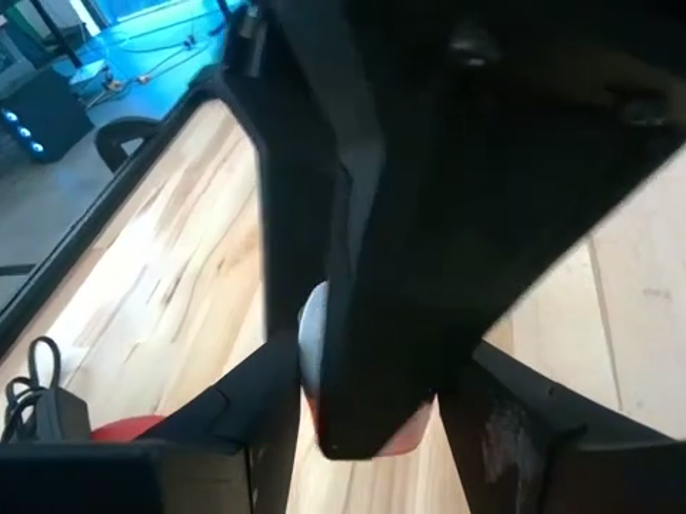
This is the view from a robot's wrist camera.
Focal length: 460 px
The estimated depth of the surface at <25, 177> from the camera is 328.9 centimeters.
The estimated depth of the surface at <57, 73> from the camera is 329.7 centimeters.
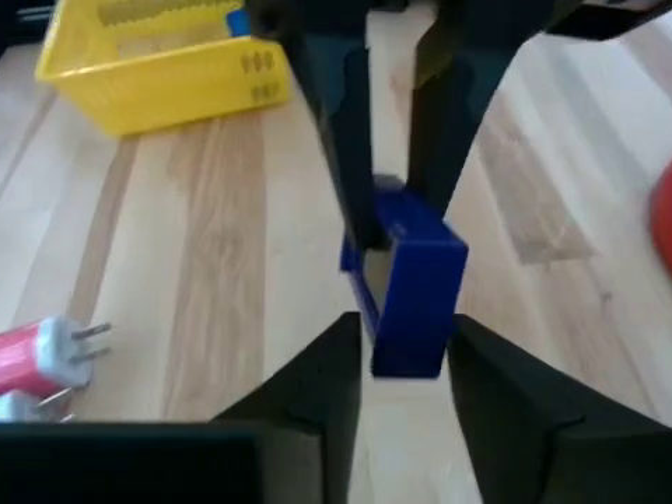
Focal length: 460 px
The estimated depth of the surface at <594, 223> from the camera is 23.6 centimeters.
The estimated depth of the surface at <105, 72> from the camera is 27.3 centimeters.
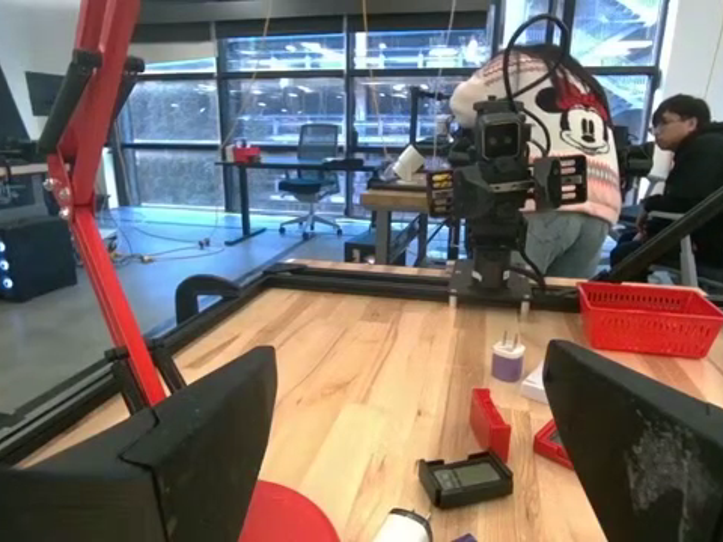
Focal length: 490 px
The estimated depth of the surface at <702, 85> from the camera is 347.1 centimeters.
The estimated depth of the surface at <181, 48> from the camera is 467.3 centimeters.
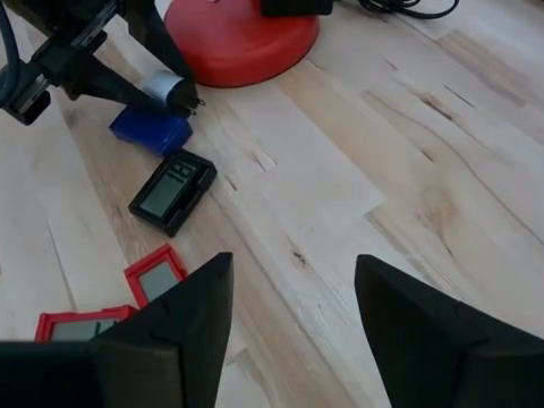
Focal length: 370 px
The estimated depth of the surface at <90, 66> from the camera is 25.6 centimeters.
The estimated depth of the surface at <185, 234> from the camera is 26.3 centimeters.
